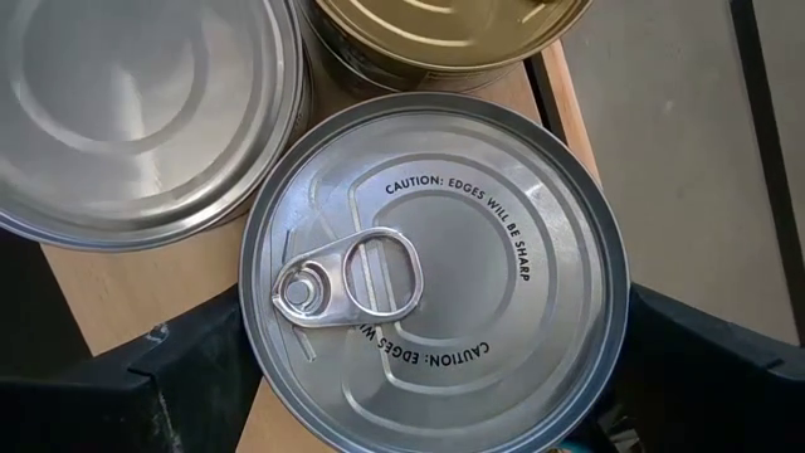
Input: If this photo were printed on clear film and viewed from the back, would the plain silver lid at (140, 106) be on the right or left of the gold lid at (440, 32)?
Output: Right.
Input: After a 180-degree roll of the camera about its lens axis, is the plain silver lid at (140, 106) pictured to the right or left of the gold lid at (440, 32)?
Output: Right.
